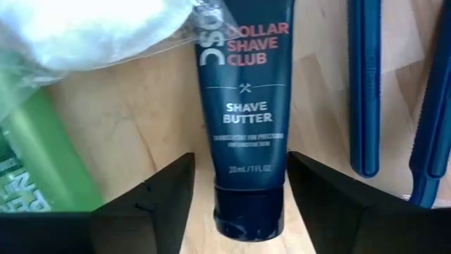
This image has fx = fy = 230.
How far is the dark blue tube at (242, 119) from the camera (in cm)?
8.6
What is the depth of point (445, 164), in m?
0.091
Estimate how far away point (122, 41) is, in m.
0.081
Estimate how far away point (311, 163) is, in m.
0.090
